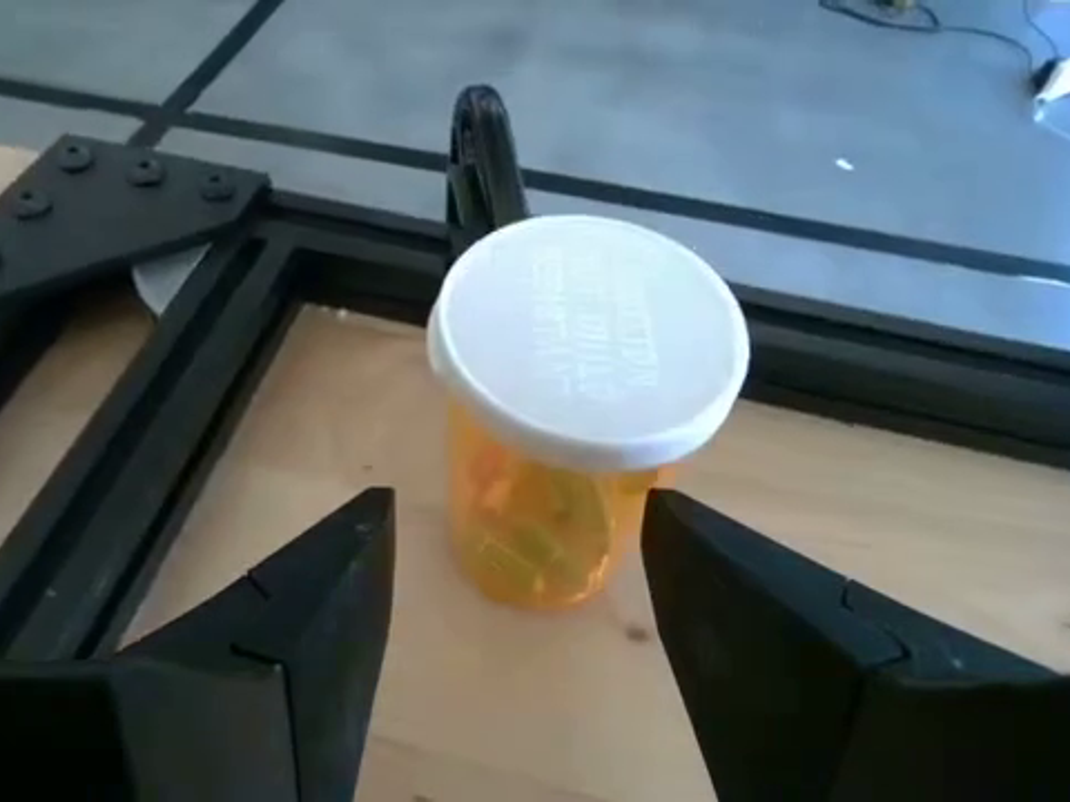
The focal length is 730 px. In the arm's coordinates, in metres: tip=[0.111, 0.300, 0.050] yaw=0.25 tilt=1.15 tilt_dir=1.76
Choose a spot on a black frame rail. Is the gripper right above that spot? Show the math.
Black frame rail: pixel (188, 335)
Where the gripper would land: (517, 532)
Offset right in the image ≈ -0.065 m
Offset up in the image ≈ 0.060 m
Image right, in the arm's axes = (cos(yaw), sin(yaw)) = (cos(0.25), sin(0.25)) = (0.969, 0.247)
Image up, in the arm's axes = (-sin(yaw), cos(yaw)) = (-0.247, 0.969)
Move = offset right × image right + offset up × image up = -0.065 × (0.969, 0.247) + 0.060 × (-0.247, 0.969) = (-0.078, 0.042) m
Target = tip + move = (0.111, 0.300) + (-0.078, 0.042) = (0.033, 0.342) m
Distance to move = √((-0.078)² + 0.042²) = 0.089 m
Lined up (within 0.02 m)? 0.089 ≥ 0.02, so no
